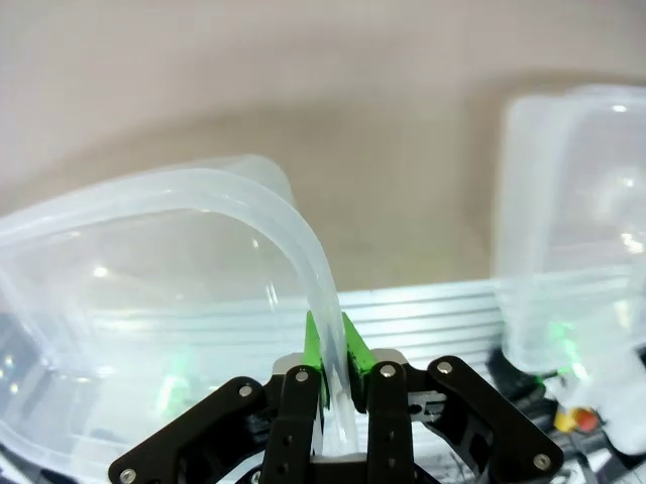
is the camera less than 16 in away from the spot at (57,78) yes
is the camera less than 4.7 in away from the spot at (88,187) no
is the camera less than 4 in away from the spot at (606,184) no
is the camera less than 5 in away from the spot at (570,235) no
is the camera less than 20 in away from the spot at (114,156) yes
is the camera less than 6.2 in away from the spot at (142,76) no
